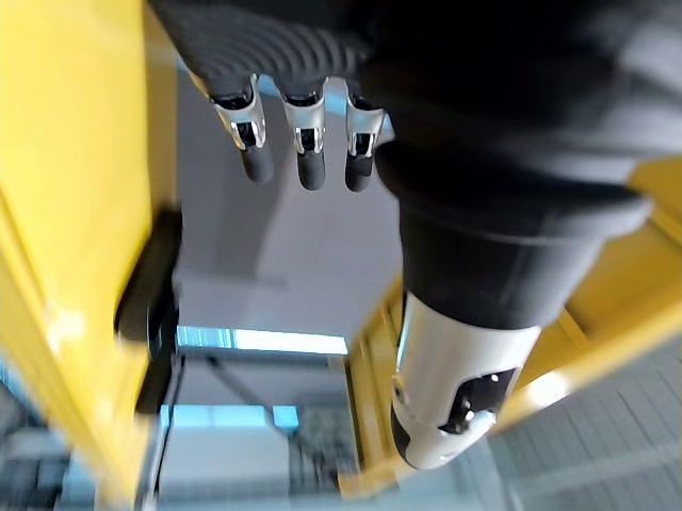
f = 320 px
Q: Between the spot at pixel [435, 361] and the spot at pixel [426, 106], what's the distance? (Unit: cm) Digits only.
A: 6.0
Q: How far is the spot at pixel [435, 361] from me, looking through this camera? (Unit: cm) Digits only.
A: 8.4
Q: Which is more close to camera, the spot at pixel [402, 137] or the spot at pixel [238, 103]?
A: spot at pixel [402, 137]
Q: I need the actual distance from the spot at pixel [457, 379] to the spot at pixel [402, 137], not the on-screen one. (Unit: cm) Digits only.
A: 6.2
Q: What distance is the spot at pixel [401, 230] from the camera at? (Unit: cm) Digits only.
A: 7.6
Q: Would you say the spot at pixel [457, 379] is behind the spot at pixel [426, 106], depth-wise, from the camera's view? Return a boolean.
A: true
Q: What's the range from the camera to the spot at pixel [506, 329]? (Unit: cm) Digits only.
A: 7.1
